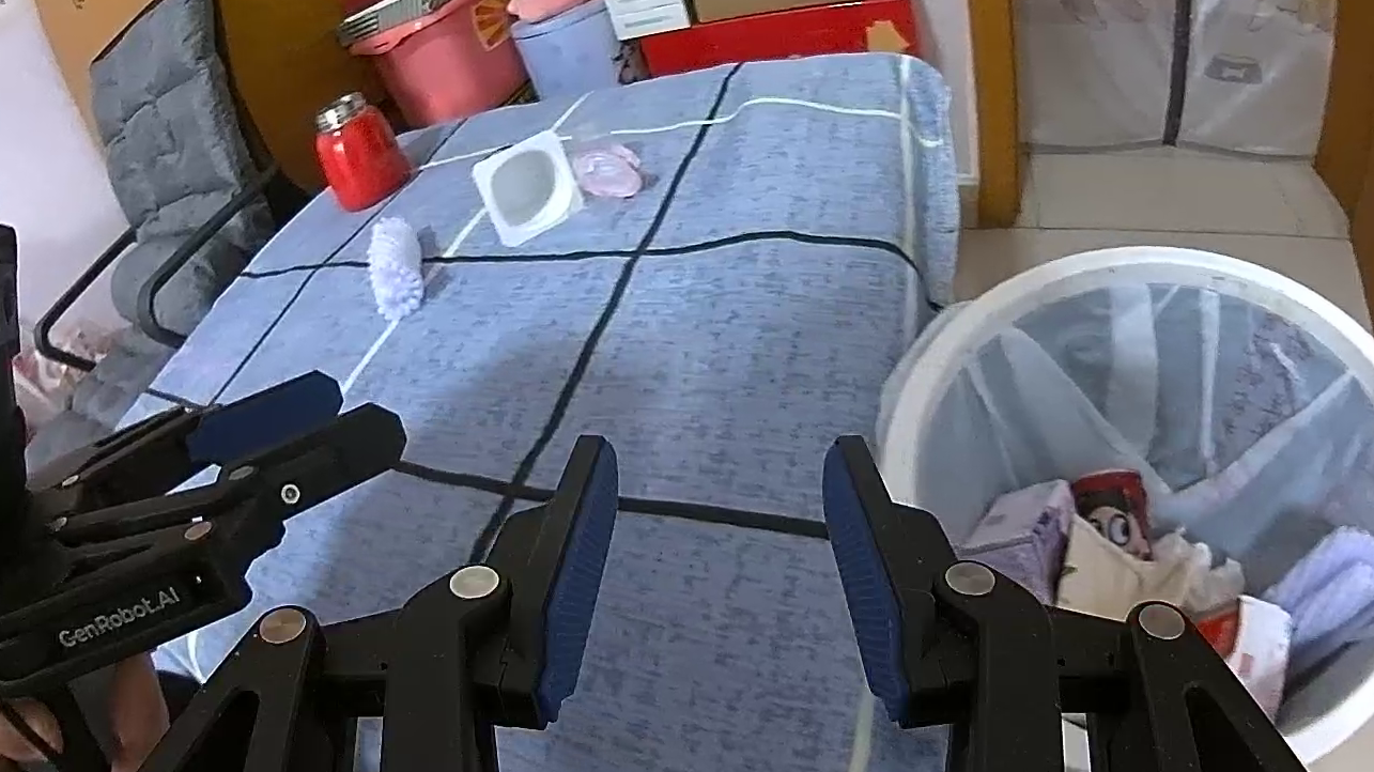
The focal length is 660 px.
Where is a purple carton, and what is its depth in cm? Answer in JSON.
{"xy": [1020, 526], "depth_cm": 23.9}
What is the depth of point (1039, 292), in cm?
27.4
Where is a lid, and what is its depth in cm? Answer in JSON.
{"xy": [611, 170], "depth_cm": 42.1}
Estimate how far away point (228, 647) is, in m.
0.211
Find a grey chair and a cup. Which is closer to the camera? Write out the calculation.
Grey chair: at (165, 130), depth ≈ 60.1 cm
Cup: at (528, 195), depth ≈ 42.6 cm
Compare the depths: 42.6 < 60.1
Closer: cup
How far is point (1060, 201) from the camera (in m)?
1.152
